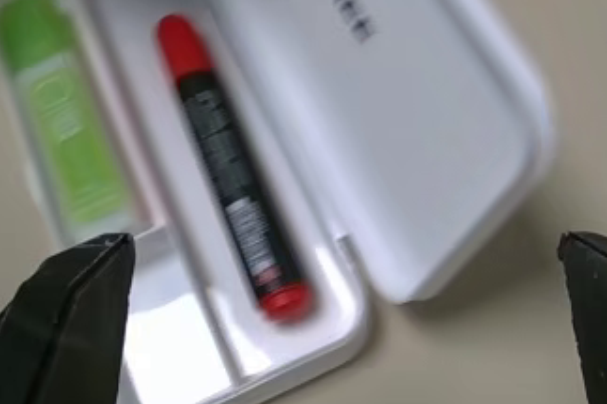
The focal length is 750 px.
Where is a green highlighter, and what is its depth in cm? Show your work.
Position in the image: (34, 34)
Edges: (29, 129), (97, 105)
Size in pixels = sqrt((97 - 29)^2 + (129 - 105)^2) = 72 px
True size ≈ 2.6 cm
Distance = focal length * true size / size in pixels = 750 * 2.6 / 72 = 27.1 cm
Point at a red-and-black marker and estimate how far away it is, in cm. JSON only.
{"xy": [273, 273], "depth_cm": 22.6}
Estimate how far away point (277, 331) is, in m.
0.23
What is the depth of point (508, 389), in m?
0.22
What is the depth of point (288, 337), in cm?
22.9
